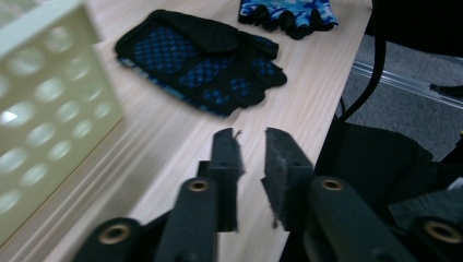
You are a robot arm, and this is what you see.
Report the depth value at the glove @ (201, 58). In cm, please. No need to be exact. 18
